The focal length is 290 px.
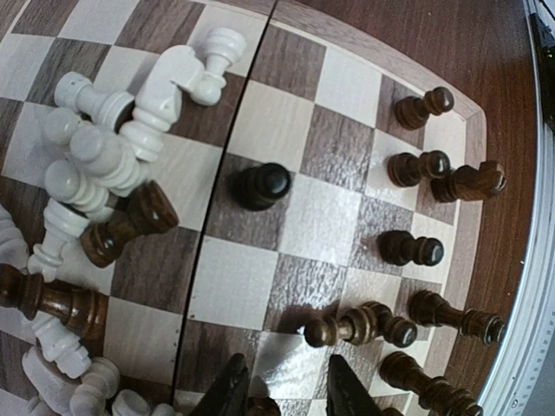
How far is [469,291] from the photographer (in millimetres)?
174

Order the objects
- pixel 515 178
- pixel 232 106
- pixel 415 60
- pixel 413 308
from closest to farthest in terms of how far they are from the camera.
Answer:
pixel 232 106 < pixel 413 308 < pixel 415 60 < pixel 515 178

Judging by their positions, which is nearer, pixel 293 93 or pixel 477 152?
pixel 293 93

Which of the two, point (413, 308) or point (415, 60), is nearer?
point (413, 308)

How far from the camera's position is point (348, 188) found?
0.382 feet

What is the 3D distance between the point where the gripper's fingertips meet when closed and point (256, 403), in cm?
2.2

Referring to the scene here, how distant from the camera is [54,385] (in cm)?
6.7

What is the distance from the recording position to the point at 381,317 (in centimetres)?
10.2

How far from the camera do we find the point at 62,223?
0.072 m

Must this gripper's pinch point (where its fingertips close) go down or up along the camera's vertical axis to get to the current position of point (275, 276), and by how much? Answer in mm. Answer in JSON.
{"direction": "up", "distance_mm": 31}

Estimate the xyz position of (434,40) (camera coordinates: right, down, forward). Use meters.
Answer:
(0.112, -0.131, 0.172)

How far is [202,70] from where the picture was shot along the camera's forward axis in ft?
0.268

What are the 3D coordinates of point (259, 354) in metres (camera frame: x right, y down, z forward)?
(-0.010, 0.053, 0.104)

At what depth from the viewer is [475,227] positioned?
14.2 centimetres

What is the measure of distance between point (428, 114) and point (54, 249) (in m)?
0.157

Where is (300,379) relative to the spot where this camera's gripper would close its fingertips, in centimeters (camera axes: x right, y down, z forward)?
(0.5, 1.5, 1.6)

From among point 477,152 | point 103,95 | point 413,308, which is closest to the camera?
point 103,95

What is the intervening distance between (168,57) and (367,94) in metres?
0.085

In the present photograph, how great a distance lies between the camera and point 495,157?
0.612 feet

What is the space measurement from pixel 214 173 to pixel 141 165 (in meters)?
0.026

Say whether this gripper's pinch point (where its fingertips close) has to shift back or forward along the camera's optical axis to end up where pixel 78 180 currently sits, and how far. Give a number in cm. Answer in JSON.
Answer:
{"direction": "back", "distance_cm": 2.6}

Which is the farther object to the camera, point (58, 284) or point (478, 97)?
point (478, 97)

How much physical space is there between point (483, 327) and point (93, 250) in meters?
0.137

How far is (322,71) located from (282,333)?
0.356 ft

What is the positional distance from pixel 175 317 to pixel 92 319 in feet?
0.100

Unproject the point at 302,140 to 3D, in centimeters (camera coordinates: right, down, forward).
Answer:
(0.6, -2.9, 11.1)

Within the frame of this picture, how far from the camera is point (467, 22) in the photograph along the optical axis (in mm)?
190
